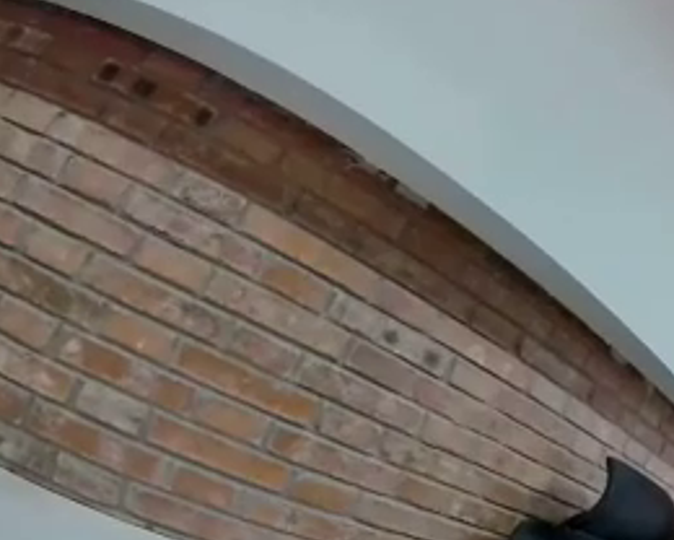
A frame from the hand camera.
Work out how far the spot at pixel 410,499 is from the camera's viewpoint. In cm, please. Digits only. 61.8
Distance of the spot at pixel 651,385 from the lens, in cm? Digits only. 78.3
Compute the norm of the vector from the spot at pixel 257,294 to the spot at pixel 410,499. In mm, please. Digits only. 447
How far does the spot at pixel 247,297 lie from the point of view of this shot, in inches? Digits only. 25.5
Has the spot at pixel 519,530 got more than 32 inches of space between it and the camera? Nope.
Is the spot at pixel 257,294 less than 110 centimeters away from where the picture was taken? Yep.
